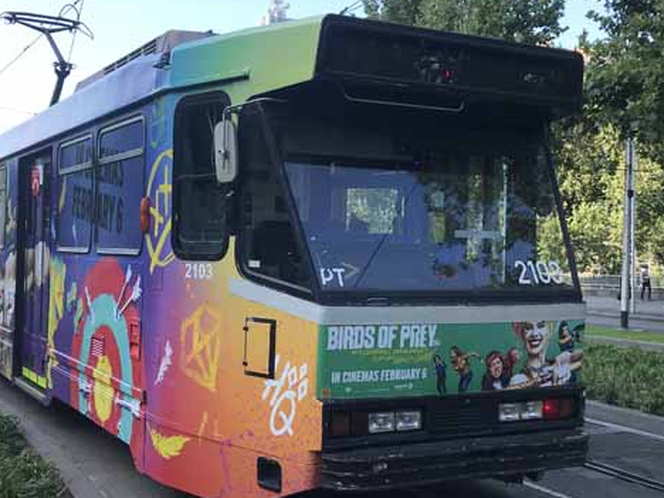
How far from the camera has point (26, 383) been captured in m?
9.71

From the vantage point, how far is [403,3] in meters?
33.4

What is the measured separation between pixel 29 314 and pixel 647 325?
2240cm

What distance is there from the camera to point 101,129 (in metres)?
7.63

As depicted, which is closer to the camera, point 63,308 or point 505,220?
point 505,220

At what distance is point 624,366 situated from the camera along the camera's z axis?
1343 centimetres

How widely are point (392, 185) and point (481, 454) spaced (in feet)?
5.44

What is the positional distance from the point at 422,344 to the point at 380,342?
0.28 meters

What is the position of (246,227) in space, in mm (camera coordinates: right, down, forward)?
(-512, -127, 5577)

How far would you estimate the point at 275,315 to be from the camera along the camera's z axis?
5370mm

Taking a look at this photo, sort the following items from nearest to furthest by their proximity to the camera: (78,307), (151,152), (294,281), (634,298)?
1. (294,281)
2. (151,152)
3. (78,307)
4. (634,298)

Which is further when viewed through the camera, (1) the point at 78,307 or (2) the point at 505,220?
(1) the point at 78,307

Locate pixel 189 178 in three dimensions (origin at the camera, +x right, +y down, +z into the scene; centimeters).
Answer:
(-93, -46, 609)

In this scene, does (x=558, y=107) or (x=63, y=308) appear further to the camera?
(x=63, y=308)

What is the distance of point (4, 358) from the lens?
10.5 m

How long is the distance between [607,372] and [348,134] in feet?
27.3

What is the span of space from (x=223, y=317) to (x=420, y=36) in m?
2.05

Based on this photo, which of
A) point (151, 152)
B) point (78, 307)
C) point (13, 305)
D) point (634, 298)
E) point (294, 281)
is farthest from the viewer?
point (634, 298)

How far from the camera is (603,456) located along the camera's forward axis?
28.0 feet

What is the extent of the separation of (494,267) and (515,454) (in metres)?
1.14

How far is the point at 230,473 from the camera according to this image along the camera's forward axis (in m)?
5.64

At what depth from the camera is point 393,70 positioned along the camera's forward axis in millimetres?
5489

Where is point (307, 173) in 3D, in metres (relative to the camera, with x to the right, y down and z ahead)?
(-0.15, -0.44, 5.47)
